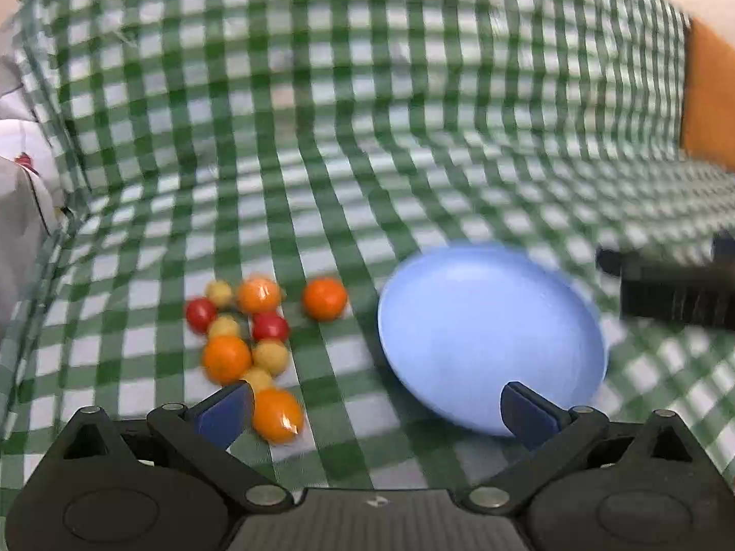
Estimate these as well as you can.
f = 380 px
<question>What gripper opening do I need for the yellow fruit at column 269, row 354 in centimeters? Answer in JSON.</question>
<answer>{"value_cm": 2.9}</answer>
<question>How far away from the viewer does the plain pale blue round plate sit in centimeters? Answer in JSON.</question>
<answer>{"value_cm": 32.9}</answer>
